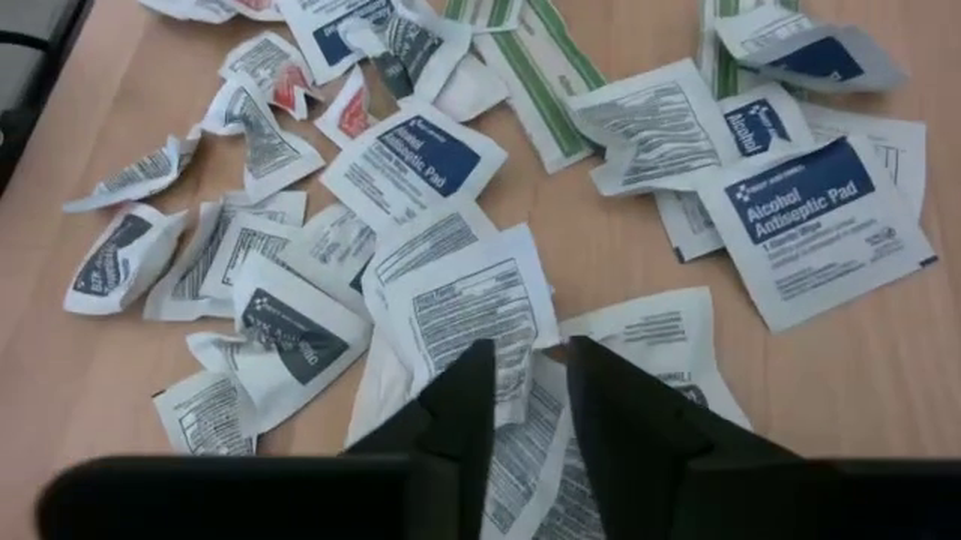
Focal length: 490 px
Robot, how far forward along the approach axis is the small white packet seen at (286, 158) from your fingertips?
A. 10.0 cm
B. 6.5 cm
A
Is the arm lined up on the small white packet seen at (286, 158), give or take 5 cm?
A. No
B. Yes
A
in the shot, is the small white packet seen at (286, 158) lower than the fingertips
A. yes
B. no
B
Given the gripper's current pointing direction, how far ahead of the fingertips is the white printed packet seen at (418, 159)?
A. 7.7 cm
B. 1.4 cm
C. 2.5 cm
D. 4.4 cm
A
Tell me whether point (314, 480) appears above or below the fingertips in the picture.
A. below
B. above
A
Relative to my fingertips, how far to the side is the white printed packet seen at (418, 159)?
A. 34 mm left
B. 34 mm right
A
